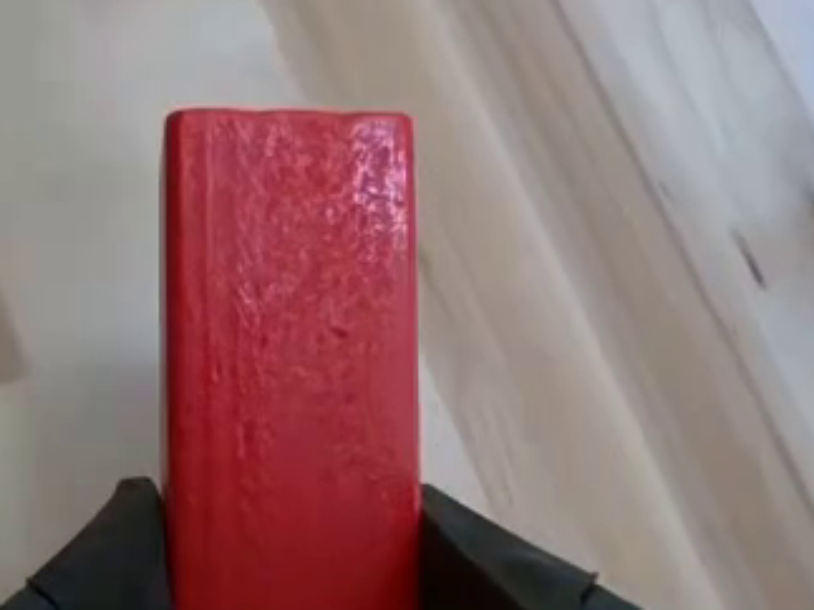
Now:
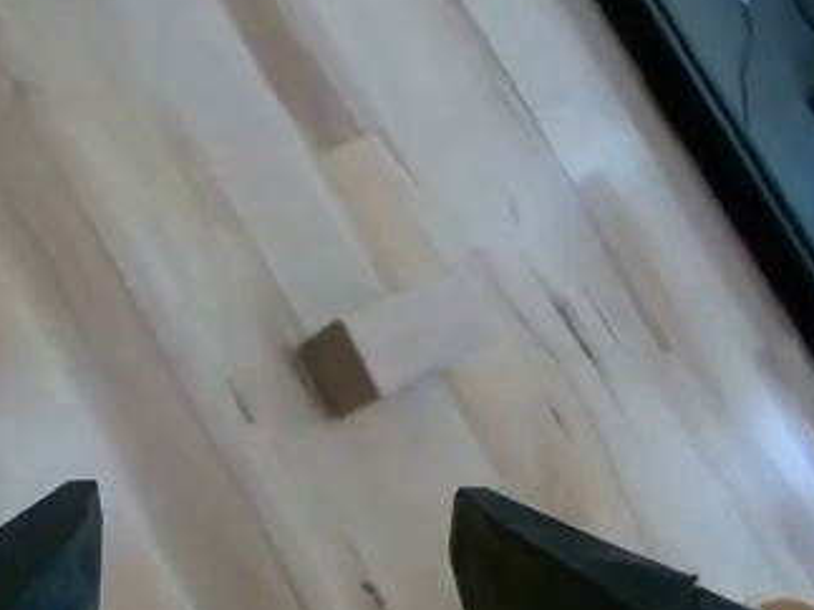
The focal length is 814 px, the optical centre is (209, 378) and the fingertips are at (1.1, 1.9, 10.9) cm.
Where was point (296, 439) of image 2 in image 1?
out of view
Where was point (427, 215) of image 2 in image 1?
out of view
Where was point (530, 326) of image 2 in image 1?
out of view
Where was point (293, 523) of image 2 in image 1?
[811, 419]
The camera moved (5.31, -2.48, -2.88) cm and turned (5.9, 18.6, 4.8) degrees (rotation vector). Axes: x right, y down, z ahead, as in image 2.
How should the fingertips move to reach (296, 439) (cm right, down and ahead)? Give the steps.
Match in image 1: out of view, so can't triangulate
Depth by eye ≈ 27.8 cm
Right of the camera = (x − centre x) × depth ÷ focal length = (296 − 209) × 27.8 ÷ 814 = 3.0 cm
Down from the camera = (y − centre y) × depth ÷ focal length = (439 − 378) × 27.8 ÷ 814 = 2.1 cm
Offset = (right, down, depth) − fingertips = (3.0, 2.1, 27.8) − (1.1, 1.9, 10.9) = (1.9, 0.2, 16.9) cm
Between the fingers? no
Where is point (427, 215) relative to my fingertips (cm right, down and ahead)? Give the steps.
Match in image 1: out of view, so can't triangulate
Depth by eye ≈ 33.4 cm
Right of the camera = (x − centre x) × depth ÷ focal length = (427 − 209) × 33.4 ÷ 814 = 8.9 cm
Down from the camera = (y − centre y) × depth ÷ focal length = (215 − 378) × 33.4 ÷ 814 = -6.7 cm
Offset = (right, down, depth) − fingertips = (8.9, -6.7, 33.4) − (1.1, 1.9, 10.9) = (7.8, -8.6, 22.5) cm
Between the fingers? no
